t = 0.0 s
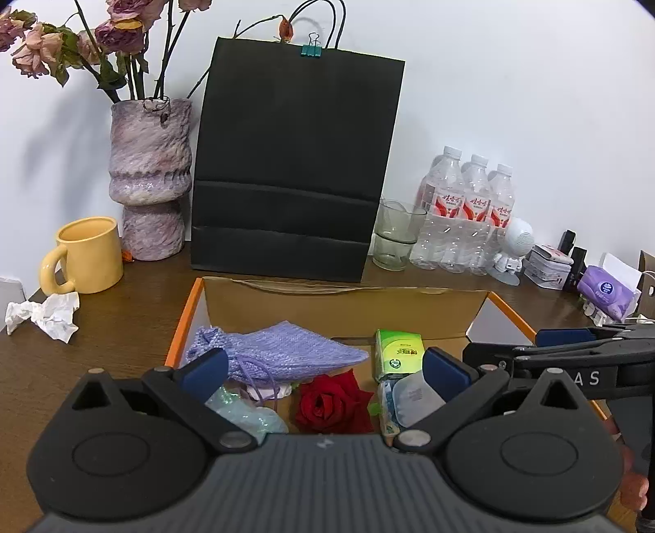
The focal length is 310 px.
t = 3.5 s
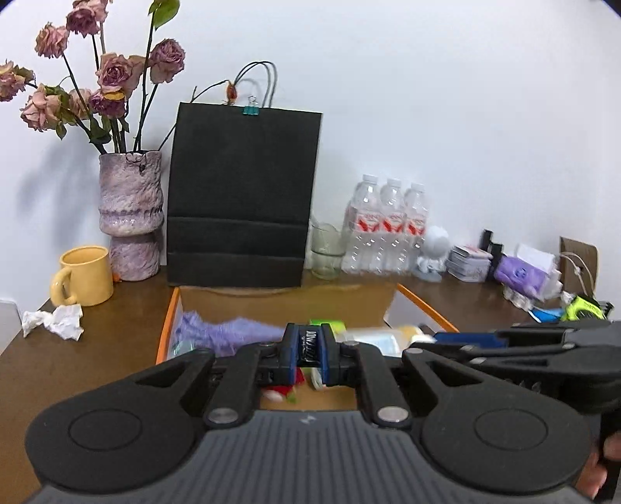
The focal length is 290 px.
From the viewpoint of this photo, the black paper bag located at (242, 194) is 18.8 in away.
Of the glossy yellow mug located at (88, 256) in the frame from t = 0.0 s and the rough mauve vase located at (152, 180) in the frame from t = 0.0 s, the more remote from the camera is the rough mauve vase.
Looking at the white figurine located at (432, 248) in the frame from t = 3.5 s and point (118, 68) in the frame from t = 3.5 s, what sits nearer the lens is point (118, 68) in the frame from t = 3.5 s.
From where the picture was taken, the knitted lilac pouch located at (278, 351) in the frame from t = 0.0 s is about 8.6 in away.
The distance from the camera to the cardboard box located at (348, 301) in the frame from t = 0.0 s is 12.0 in.
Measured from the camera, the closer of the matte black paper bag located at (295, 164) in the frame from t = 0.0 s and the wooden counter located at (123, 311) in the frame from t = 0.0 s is the wooden counter.
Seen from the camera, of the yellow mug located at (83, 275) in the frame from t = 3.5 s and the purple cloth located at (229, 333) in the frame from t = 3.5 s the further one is the yellow mug.
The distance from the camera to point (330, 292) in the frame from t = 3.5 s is 16.2 in.
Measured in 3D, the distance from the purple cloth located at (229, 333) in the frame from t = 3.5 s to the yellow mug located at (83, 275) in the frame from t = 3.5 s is 11.6 in.
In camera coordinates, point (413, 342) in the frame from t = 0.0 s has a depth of 12.2 in.
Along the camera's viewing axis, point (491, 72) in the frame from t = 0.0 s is 16.7 in out.
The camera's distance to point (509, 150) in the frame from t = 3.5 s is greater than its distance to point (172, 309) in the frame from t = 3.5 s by 15.5 in.
